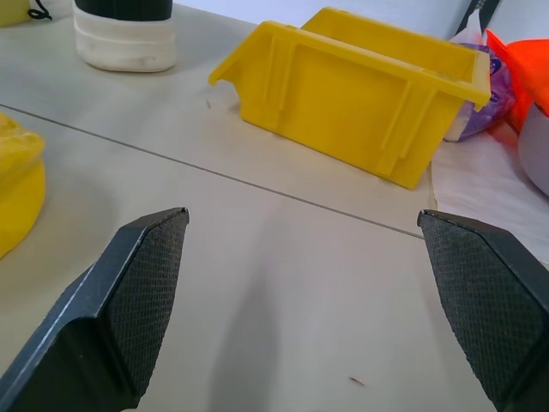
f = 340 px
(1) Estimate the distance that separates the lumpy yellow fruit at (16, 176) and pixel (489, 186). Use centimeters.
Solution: Close to 31.5 cm.
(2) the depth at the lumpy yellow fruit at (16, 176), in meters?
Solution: Around 0.143 m.
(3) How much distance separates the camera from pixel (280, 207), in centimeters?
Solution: Roughly 21.7 cm.
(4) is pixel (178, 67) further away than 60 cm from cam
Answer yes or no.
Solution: no
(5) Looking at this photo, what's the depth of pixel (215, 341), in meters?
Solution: 0.136 m, roughly.
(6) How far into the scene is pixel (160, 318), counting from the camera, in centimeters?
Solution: 7.7 cm.
